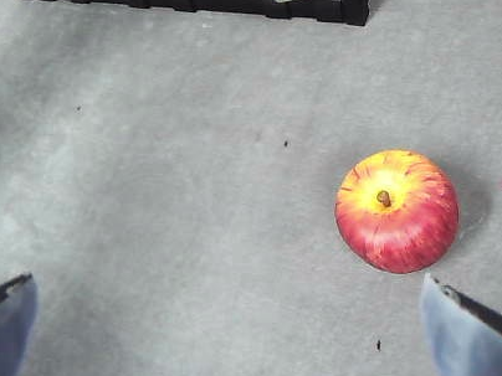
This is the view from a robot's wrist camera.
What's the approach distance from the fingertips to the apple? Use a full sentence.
In the gripper's forward direction, the gap from the tips to the apple measures 7.0 inches.
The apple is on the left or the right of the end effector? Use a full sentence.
To bring the tool in line with the apple, nudge it right.
